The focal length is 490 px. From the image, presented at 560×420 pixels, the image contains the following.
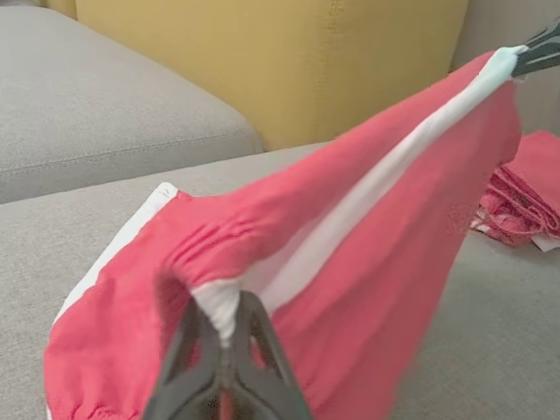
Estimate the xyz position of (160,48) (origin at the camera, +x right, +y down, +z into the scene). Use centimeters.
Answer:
(-26.2, -35.2, 108.9)

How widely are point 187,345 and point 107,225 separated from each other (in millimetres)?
322

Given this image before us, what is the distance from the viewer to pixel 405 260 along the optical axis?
0.16 metres

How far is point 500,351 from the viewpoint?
316 millimetres

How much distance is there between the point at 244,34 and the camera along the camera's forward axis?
835mm

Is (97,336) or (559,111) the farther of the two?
(559,111)

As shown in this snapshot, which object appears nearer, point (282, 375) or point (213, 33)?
point (282, 375)

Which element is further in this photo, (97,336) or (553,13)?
(553,13)

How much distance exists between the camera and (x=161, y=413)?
0.227 ft

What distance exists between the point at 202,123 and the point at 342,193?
624mm

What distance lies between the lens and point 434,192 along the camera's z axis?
0.600 feet

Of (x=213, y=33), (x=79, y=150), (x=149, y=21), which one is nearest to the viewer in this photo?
(x=79, y=150)

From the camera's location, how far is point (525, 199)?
42.6cm

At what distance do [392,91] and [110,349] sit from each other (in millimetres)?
685

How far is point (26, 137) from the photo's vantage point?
59.8 centimetres

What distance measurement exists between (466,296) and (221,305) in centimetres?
30.4

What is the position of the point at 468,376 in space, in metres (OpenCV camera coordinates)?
(0.111, 0.099, 0.294)

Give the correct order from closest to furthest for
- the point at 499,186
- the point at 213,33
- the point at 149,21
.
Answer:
1. the point at 499,186
2. the point at 213,33
3. the point at 149,21

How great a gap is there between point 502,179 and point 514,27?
1.646ft

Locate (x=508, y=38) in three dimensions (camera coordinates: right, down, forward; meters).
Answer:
(0.353, -0.265, 0.832)

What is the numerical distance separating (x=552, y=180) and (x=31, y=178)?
553 mm

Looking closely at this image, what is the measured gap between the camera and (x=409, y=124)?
0.573 feet

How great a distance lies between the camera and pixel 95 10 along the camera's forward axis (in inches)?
53.92
